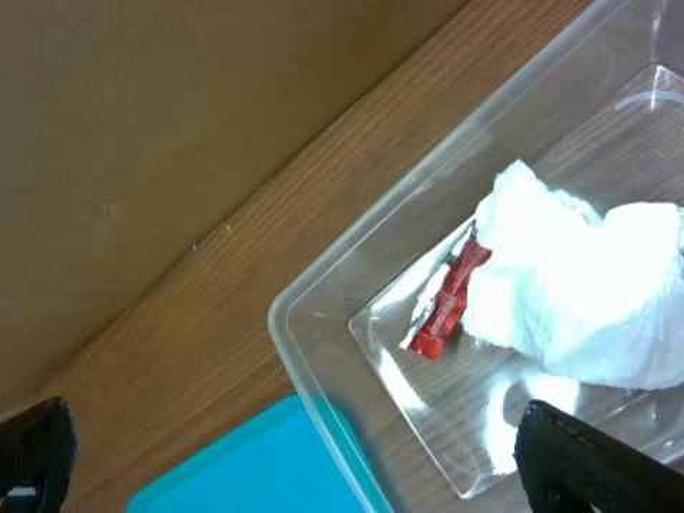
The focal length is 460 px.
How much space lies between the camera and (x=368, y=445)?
376 millimetres

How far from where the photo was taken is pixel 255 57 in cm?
34.2

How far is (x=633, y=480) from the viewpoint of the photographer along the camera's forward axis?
69 millimetres

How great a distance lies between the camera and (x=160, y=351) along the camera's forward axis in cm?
50.4

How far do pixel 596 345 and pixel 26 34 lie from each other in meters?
0.374

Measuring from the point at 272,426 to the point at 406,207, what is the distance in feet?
0.769

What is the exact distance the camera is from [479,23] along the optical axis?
0.395m

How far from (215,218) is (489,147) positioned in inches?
11.53

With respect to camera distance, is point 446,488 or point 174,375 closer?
point 446,488

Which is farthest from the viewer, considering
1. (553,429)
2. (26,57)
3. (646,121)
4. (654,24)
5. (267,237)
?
(267,237)

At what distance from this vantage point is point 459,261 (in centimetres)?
33.0

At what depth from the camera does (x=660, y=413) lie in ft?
0.947

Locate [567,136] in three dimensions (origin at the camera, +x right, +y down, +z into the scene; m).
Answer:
(0.160, -0.086, 0.347)

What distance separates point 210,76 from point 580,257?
27.8cm

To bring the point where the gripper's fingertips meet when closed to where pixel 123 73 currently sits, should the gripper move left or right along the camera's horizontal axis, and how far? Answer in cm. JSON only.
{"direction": "left", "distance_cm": 13.6}

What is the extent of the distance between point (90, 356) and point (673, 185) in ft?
2.006

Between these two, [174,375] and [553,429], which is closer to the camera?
[553,429]

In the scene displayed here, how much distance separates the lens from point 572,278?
291 mm

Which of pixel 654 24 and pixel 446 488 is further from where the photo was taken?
pixel 446 488

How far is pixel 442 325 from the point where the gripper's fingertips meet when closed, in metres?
0.250

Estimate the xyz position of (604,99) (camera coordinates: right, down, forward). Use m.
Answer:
(0.179, -0.109, 0.336)

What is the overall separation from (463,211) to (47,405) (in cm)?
30.8

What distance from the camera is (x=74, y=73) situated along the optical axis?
0.277m

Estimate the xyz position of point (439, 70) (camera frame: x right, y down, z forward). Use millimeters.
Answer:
(83, -160, 405)

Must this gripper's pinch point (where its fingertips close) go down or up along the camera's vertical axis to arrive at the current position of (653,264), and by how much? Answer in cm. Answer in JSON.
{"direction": "up", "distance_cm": 3.0}

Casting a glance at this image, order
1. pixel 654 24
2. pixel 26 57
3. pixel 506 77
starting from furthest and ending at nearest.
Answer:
pixel 506 77 → pixel 654 24 → pixel 26 57

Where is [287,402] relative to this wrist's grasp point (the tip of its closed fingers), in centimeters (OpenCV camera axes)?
(-3.8, 9.3, 30.5)
